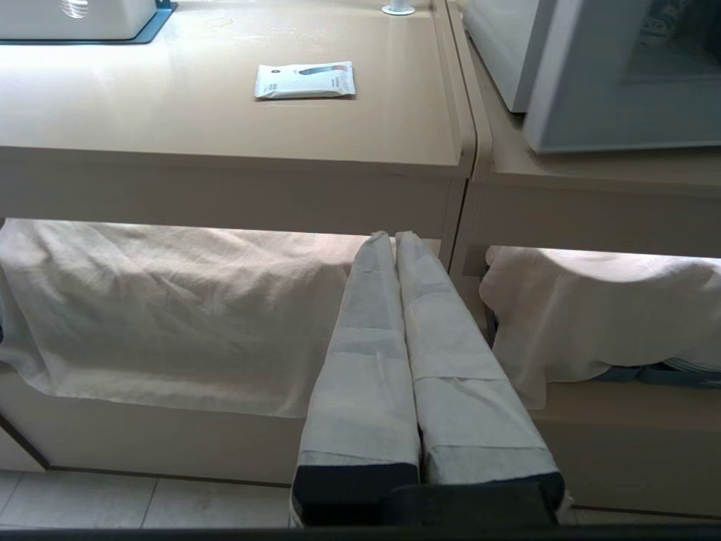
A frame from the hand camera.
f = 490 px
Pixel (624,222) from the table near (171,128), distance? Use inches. ~19.7 inches
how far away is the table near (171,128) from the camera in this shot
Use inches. It's about 21.2 inches away.
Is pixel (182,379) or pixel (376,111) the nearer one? Pixel (376,111) sits closer.
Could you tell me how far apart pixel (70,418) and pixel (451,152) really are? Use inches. Around 35.1 inches.
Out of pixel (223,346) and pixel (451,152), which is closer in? Pixel (451,152) is nearer.
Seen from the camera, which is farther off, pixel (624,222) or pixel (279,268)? The farther one is pixel (279,268).
